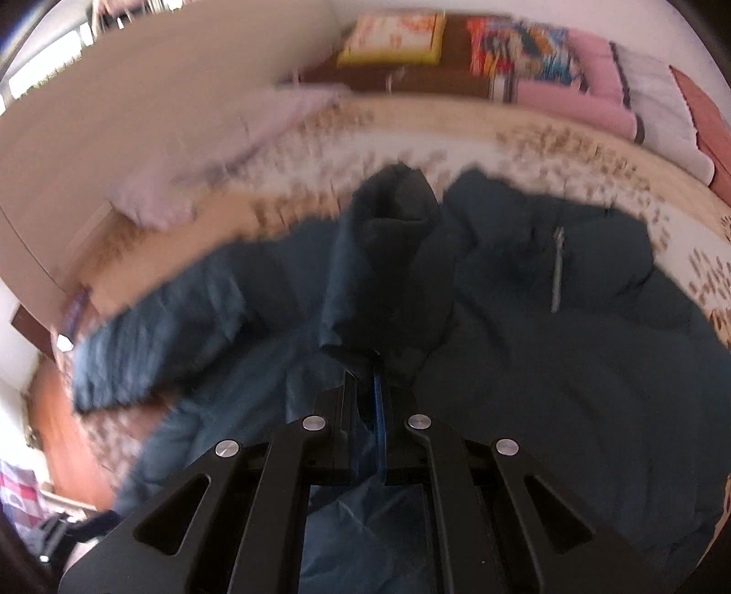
Q: How far is the surface at 198,331 from the surface at 182,342 (metres)?
A: Somewhere around 0.020m.
Q: From the camera's point of view, how much farther is the surface at 179,114 than the surface at 198,331 (metres)?
A: The surface at 179,114 is farther by 0.354m.
Q: What's the depth to the surface at 389,139 (metres)?
A: 0.483m, roughly.
Q: In this picture, how far from the camera is the surface at 479,215 (metres)?
A: The camera is 0.268m from the surface at 479,215.
Q: How far off is the surface at 232,378 from whoever took this picture (metres)?
A: The camera is 0.221m from the surface at 232,378.
Q: The surface at 179,114 to the surface at 232,378, how far (metres)?
A: I get 0.854m.
Q: What's the as-the-crow-flies distance from the surface at 479,215 to the surface at 185,96 (metres)?
A: Roughly 0.910m in a straight line.
